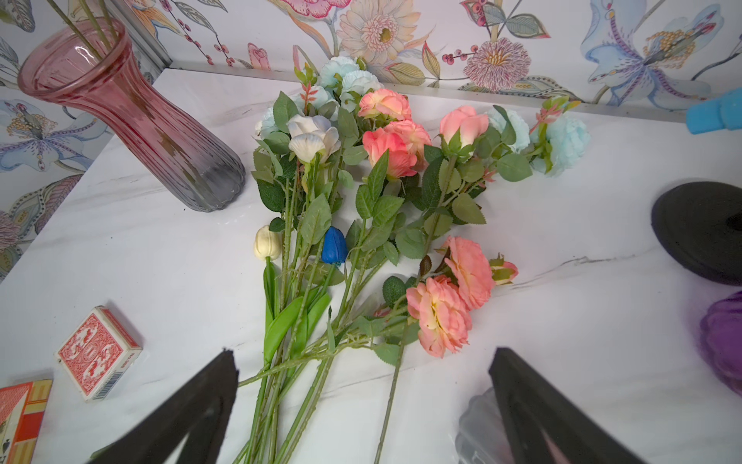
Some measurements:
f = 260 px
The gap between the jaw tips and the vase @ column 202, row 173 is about 35.6cm.
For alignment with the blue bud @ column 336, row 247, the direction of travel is left.
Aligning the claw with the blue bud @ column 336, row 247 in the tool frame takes 3.5cm to the left and 8.1cm down.
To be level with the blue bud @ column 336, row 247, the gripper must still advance 21.3cm.
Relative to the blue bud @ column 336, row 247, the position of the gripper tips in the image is lower.
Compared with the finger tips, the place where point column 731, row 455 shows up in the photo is lower.
